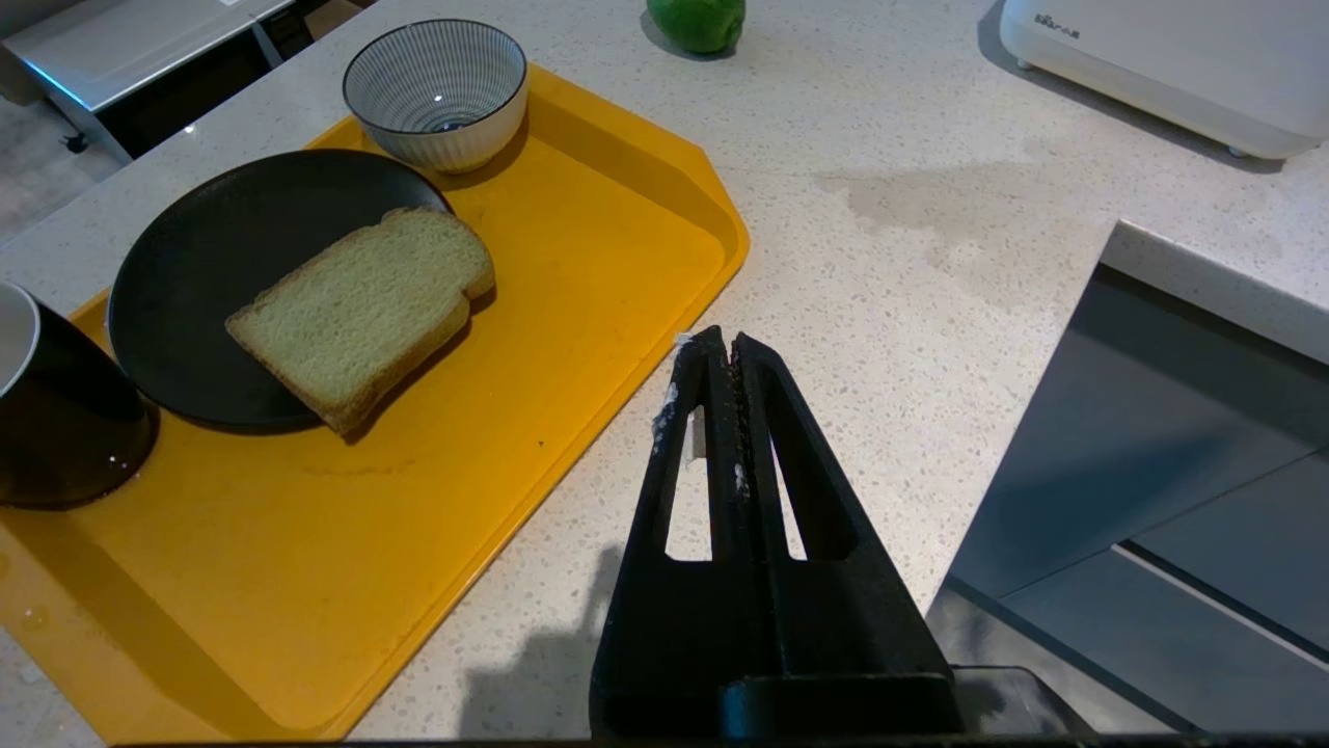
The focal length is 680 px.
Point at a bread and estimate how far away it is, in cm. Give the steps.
Location: (367, 308)
Edge pixels: (282, 381), (456, 219)
Size in the image = √((456 − 282)² + (381 − 219)²) = 238 px
True size ≈ 13.2 cm
Distance = focal length × true size / size in the image = 680 × 13.2 / 238 = 37.7 cm
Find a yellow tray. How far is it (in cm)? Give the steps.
Location: (223, 600)
Edge pixels: (74, 704), (713, 171)
Size in the image = √((713 − 74)² + (704 − 171)²) = 832 px
True size ≈ 42.0 cm
Distance = focal length × true size / size in the image = 680 × 42.0 / 832 = 34.3 cm
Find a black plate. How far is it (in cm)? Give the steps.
Location: (261, 219)
Edge pixels: (176, 412), (340, 151)
Size in the image = √((340 − 176)² + (412 − 151)²) = 308 px
True size ≈ 19.3 cm
Distance = focal length × true size / size in the image = 680 × 19.3 / 308 = 42.6 cm
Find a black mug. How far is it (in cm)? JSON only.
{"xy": [76, 413], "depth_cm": 31.7}
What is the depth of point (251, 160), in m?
0.478
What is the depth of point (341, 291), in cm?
37.9
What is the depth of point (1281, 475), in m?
0.558
